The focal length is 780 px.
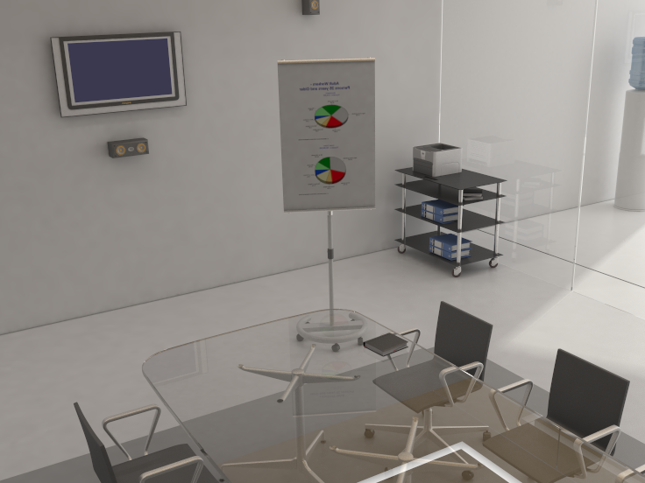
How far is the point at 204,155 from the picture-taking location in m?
6.70

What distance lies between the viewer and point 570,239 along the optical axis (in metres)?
6.67

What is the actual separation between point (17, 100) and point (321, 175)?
2.34 m

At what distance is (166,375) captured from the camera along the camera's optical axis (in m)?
3.87

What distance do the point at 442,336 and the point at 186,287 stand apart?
10.1 feet

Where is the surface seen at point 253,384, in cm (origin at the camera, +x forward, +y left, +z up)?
(376, 33, -70)

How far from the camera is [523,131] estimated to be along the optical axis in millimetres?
6928

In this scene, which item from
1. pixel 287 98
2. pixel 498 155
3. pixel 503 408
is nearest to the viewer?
pixel 503 408

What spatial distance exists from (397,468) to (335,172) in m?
2.84

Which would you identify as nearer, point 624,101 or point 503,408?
point 503,408

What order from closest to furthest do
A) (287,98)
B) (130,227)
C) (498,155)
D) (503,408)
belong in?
(503,408)
(287,98)
(130,227)
(498,155)

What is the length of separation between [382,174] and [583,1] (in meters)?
2.49

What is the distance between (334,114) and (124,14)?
195 cm

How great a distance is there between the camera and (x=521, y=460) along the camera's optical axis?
3090mm

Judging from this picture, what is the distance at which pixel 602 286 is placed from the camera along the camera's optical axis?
21.2 feet

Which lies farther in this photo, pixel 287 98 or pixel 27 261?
pixel 27 261

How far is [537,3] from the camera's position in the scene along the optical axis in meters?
6.53

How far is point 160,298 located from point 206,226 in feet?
2.47

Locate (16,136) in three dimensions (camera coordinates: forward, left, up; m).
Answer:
(5.88, 2.30, 0.79)

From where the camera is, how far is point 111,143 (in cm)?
616

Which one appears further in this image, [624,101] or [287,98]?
[624,101]

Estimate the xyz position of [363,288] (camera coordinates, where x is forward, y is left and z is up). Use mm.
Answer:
(6955, -366, -421)

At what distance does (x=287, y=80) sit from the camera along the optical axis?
5309 mm
